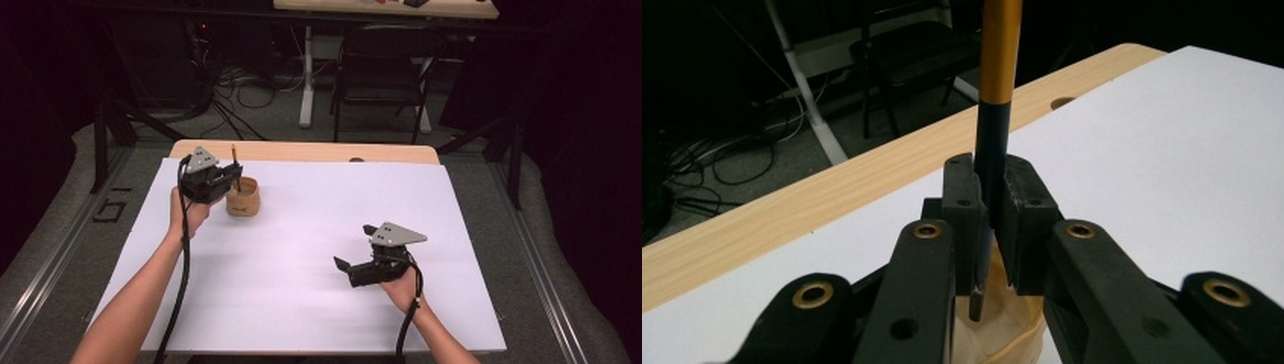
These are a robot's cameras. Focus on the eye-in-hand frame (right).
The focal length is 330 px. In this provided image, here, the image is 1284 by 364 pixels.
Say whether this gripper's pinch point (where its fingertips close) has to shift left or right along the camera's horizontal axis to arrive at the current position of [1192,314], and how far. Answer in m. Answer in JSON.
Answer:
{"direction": "right", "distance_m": 0.032}

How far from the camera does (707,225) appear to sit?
1.057 feet

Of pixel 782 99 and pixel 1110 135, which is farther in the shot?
pixel 782 99

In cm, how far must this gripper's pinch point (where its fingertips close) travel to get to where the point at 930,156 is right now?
27.5

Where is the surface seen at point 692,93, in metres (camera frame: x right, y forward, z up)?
(-1.128, 1.359, 0.371)

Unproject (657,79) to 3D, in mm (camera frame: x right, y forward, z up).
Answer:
(-1208, 1293, 406)

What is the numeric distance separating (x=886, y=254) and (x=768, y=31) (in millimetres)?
1501

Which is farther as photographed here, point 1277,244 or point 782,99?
point 782,99

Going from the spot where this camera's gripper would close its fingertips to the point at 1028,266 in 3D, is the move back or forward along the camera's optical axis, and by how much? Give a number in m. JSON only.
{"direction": "back", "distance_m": 0.026}

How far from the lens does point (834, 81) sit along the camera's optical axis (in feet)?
6.162

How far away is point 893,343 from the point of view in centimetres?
4.7

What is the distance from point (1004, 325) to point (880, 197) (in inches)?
7.44

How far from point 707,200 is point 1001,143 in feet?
5.024

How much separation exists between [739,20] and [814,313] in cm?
165.1

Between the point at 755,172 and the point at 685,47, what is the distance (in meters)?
0.531

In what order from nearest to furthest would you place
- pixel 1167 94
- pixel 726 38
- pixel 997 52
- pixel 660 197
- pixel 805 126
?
pixel 997 52, pixel 1167 94, pixel 660 197, pixel 726 38, pixel 805 126

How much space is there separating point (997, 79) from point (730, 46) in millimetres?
1664

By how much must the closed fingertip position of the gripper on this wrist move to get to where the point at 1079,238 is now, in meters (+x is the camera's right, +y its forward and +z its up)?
(0.016, -0.039, -0.011)

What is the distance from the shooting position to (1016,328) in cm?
19.7

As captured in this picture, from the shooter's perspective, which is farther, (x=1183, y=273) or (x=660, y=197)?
(x=660, y=197)

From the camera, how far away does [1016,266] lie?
86 mm

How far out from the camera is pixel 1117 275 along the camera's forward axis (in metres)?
0.061

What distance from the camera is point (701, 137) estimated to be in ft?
4.848

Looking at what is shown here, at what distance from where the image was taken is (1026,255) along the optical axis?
0.084m

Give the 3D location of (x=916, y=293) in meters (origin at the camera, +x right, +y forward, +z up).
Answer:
(-0.008, 0.057, -0.019)

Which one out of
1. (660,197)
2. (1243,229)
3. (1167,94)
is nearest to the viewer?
(1243,229)

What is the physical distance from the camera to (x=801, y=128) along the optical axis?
1613mm
